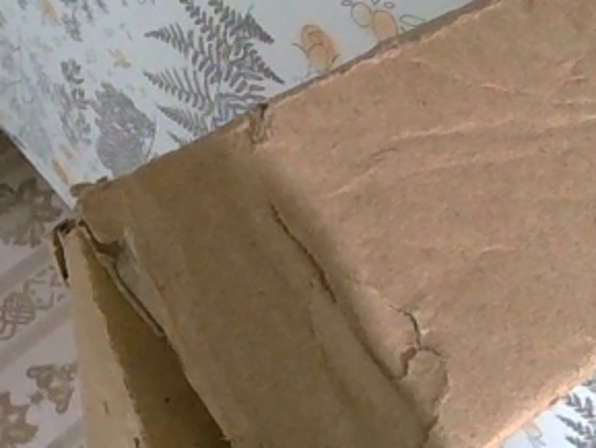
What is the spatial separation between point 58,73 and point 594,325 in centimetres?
45.1

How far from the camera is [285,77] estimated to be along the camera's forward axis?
1.074ft

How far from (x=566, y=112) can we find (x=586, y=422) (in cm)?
23.7

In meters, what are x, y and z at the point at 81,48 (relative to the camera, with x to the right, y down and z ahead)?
(-0.123, -0.099, 0.453)

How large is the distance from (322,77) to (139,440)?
0.173ft

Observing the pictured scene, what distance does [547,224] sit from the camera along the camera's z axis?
0.358ft

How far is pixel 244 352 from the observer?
3.67 inches

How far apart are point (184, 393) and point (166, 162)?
28mm

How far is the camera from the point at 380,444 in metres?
0.093

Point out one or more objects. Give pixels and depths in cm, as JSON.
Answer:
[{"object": "box", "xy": [489, 226], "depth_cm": 10.7}]

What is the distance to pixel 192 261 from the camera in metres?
0.096

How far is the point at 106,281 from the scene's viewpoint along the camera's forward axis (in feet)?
0.306

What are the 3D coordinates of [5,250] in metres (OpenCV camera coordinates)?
(-0.260, 0.024, 0.711)

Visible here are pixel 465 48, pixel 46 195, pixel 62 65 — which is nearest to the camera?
pixel 465 48

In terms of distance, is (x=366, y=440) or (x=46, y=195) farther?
(x=46, y=195)

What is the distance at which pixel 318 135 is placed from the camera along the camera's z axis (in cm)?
10.5

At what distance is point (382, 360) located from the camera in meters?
0.096

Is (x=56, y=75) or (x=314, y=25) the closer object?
(x=314, y=25)
